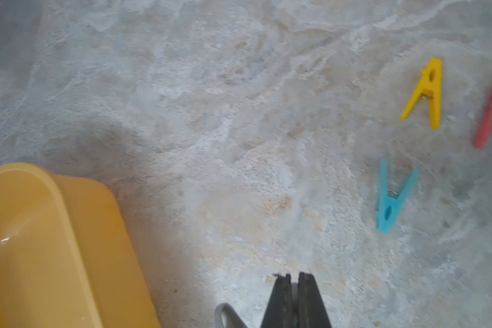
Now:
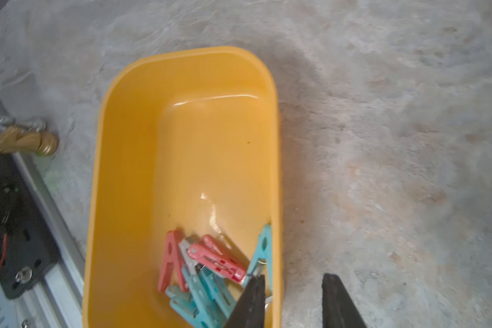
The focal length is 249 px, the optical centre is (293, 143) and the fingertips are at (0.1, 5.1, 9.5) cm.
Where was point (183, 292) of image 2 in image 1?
out of view
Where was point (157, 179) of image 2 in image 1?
[11, 326]
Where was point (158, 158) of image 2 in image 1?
[5, 304]
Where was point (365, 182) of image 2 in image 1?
[219, 221]
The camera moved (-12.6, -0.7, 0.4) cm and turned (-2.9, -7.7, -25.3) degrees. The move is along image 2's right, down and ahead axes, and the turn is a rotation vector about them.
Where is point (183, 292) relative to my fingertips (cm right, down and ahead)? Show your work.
Same point in image 1: out of view, so can't triangulate
Estimated depth ≈ 24.3 cm
Right of the camera ≈ -10.7 cm
Down from the camera ≈ 13.5 cm
From the fingertips = (right, down, depth) - fingertips = (-10.7, 13.5, 24.3) - (0.1, 5.1, 9.5) = (-10.8, 8.4, 14.8) cm
If I closed now, would that point be between the fingertips? no
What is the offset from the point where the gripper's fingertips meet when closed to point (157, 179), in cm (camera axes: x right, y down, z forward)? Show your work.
Same point in image 1: (11, 326)
Lens distortion: small
Corrected for the turn = (11, 326) rotated by (2.9, 7.7, 25.3) degrees = (43, 176)
Parallax in x = 43 - 157 = -114 px
Pixels from centre = 43 - 293 = -250 px
Depth = (focal length * move right - pixels from centre * move ahead) / parallax = (249 * (-12.6) - (-250) * 0.4) / (-114) = (-3137.4 - (-100)) / (-114) = -3037.4 / (-114) = 26.6 cm
Right of the camera ≈ -14.4 cm
Down from the camera ≈ 3.5 cm
From the fingertips = (right, down, depth) - fingertips = (-14.4, 3.5, 26.6) - (0.1, 5.1, 9.5) = (-14.5, -1.6, 17.1) cm
If I closed now, would that point be between the fingertips? no
